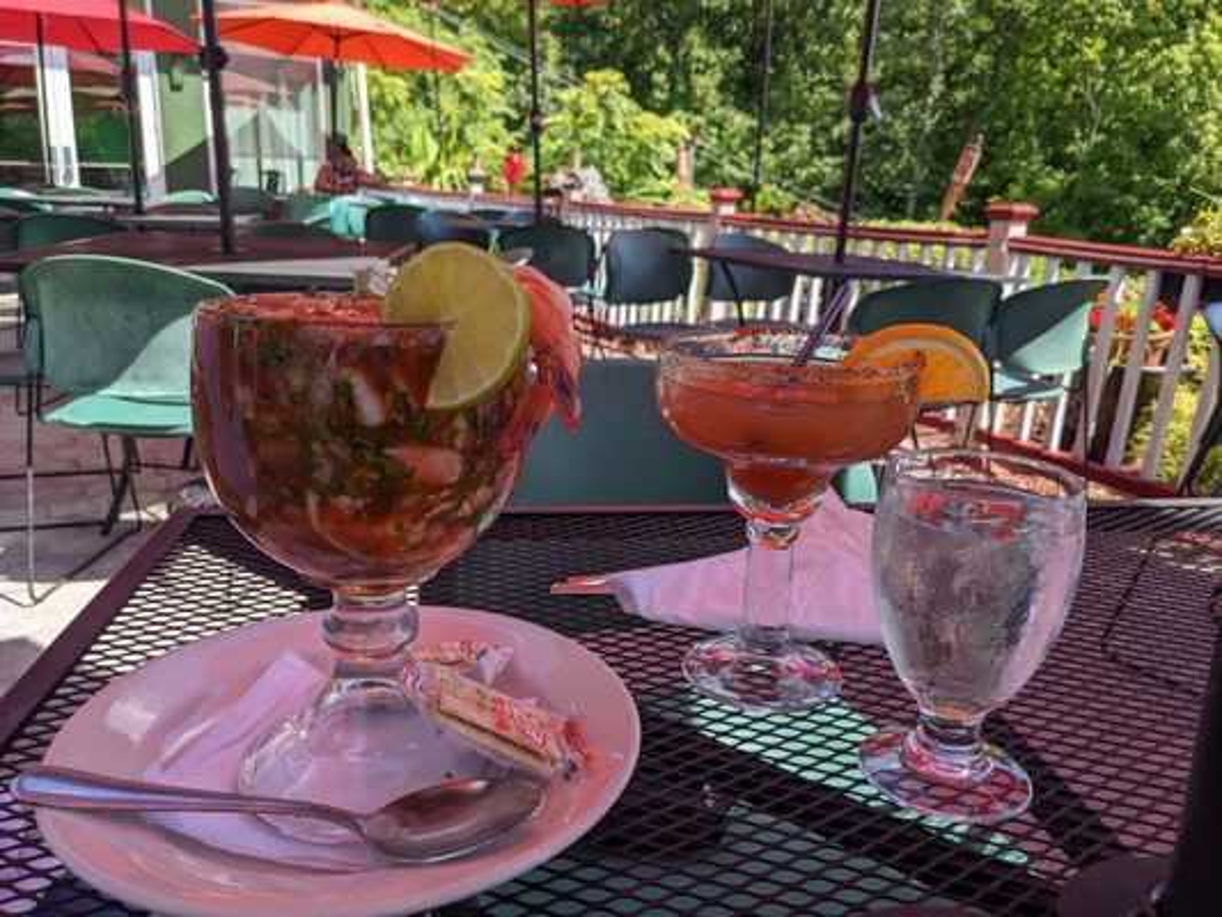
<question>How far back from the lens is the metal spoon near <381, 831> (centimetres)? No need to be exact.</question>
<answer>Depth: 43 cm.</answer>
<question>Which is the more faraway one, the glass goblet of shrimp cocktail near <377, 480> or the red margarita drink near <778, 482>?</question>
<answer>The red margarita drink, by depth.</answer>
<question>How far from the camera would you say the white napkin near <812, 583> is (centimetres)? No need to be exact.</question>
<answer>The depth is 67 cm.</answer>
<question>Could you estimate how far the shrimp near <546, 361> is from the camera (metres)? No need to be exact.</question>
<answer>Estimated at 0.50 m.</answer>
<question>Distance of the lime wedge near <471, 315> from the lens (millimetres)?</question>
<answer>462 mm from the camera.</answer>
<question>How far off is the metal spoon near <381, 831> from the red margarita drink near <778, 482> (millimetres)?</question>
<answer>Somewhere around 258 mm.</answer>
